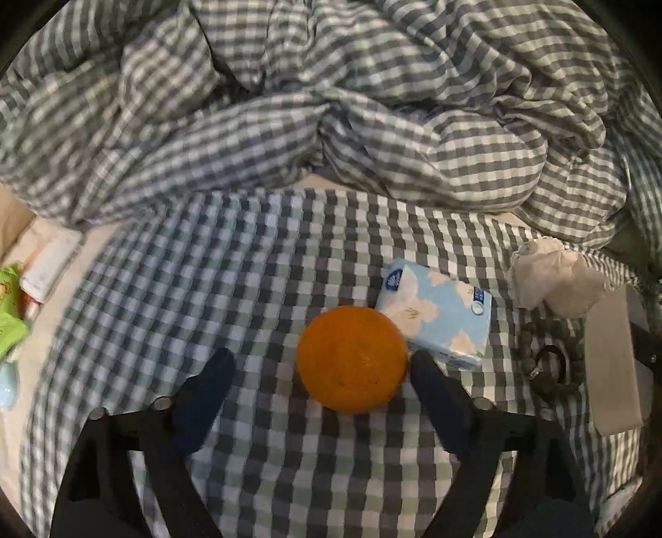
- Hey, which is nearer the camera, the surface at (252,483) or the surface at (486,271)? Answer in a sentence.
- The closer one is the surface at (252,483).
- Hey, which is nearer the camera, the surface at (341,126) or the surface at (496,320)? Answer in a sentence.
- The closer one is the surface at (496,320).
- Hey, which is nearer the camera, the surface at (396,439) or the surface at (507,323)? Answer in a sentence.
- The closer one is the surface at (396,439).
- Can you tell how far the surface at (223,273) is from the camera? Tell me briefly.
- Maybe 18.0 cm.
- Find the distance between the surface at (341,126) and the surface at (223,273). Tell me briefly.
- Best guess: 16.2 cm.
